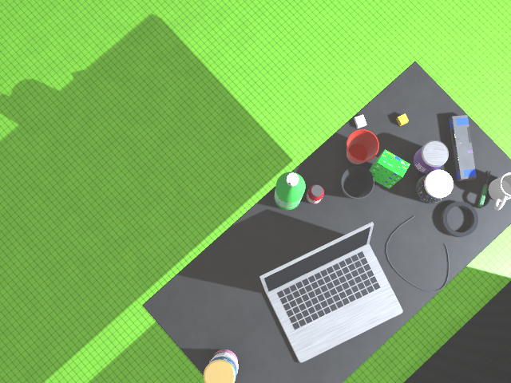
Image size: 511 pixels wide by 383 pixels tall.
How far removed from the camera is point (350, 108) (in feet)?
9.860

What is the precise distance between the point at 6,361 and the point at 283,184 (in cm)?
160.3

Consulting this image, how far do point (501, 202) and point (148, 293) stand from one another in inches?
57.89

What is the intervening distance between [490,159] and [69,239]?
1.669 m

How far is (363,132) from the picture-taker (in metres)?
1.997

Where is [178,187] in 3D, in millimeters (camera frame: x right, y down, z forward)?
(-311, -15, 2957)

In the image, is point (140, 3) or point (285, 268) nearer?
point (285, 268)

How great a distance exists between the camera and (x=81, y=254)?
9.572ft

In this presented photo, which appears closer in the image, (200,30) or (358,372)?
(358,372)

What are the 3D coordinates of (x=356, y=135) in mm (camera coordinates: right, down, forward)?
(277, -155, 2010)

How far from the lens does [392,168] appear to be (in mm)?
1877

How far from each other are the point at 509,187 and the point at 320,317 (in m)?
0.647

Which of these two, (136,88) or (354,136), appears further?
(136,88)

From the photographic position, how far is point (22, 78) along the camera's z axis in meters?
3.027

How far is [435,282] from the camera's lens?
2.029 m

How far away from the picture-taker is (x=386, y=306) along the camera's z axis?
200.8 cm

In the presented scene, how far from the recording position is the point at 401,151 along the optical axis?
2.085 m
